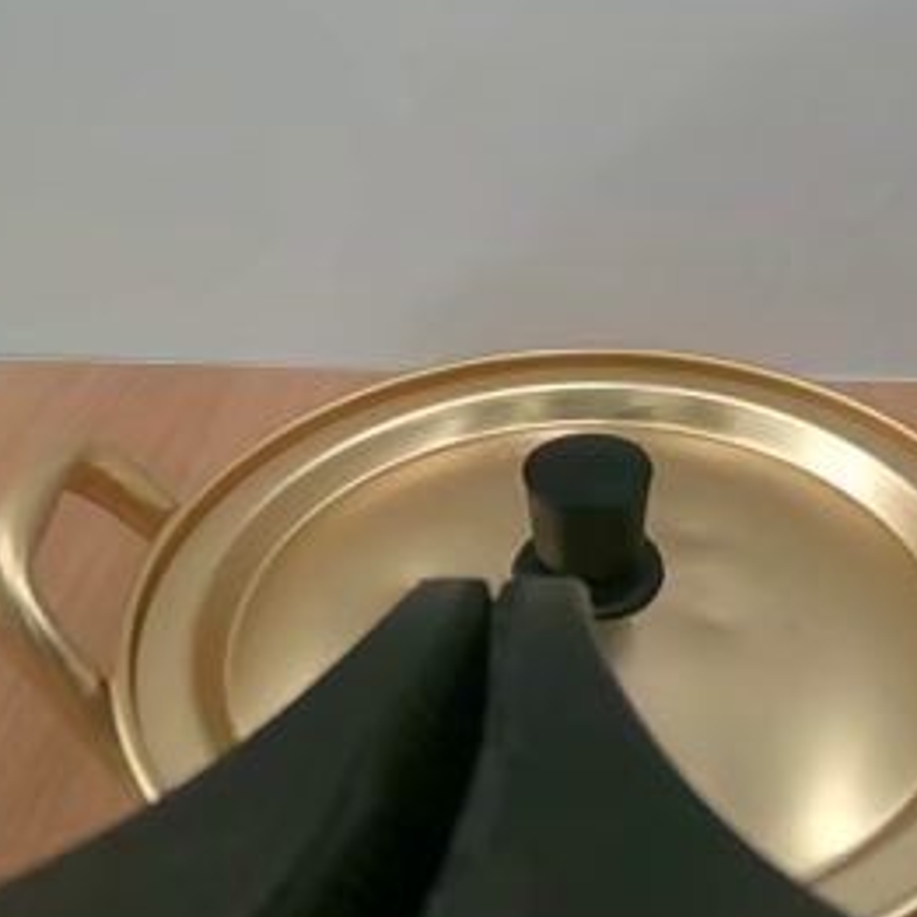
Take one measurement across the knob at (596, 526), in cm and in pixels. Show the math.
Actual size ≈ 2.0 cm
Endpoints: (530, 526), (645, 526)
Size in the image = 645 - 530 = 115 px
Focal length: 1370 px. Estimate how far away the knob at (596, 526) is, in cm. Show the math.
Depth = focal length * actual size / size in the image = 1370 * 2.0 / 115 = 23.8 cm
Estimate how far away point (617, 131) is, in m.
0.409
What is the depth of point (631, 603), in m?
0.239
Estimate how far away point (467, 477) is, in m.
0.292
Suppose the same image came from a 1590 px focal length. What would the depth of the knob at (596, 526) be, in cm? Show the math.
Depth = focal length * actual size / size in the image = 1590 * 2.0 / 115 = 27.7 cm
